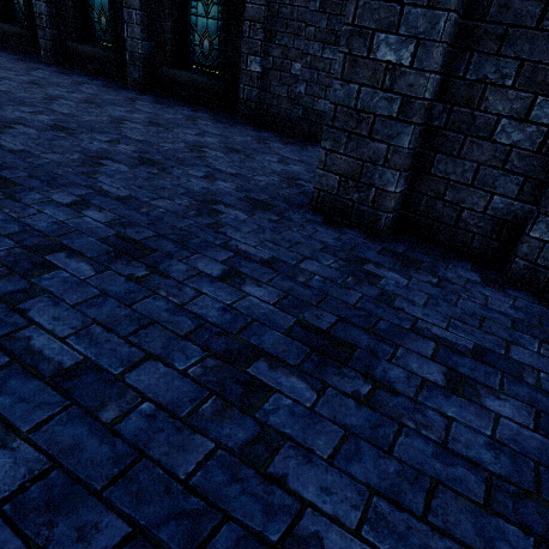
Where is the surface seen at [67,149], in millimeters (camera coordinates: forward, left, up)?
(4413, 2178, 1307)

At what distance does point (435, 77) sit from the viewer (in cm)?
298

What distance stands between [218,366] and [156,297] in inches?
25.6

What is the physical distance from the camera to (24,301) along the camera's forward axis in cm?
204

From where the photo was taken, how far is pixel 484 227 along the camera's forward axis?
130 inches

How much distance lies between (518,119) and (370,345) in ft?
7.45

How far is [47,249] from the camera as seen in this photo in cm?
251

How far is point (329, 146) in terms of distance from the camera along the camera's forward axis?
358 cm

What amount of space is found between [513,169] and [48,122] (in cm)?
536

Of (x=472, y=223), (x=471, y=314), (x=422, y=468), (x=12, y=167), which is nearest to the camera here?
(x=422, y=468)

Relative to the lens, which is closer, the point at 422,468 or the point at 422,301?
the point at 422,468

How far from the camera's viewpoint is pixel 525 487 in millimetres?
1397

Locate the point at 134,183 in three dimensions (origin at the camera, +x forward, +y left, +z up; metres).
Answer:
(3.79, 1.29, 0.82)

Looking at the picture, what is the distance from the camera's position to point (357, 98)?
330cm

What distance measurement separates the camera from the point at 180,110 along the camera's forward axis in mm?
7691

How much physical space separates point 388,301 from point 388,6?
221 cm

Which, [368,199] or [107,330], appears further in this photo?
[368,199]

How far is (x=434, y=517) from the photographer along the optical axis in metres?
1.25

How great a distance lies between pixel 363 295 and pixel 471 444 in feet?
3.92

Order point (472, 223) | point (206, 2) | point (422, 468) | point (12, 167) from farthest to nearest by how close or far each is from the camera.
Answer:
1. point (206, 2)
2. point (12, 167)
3. point (472, 223)
4. point (422, 468)

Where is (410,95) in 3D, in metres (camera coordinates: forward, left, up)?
(3.07, -1.08, 1.40)

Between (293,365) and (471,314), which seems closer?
(293,365)

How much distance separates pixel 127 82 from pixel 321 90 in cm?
509
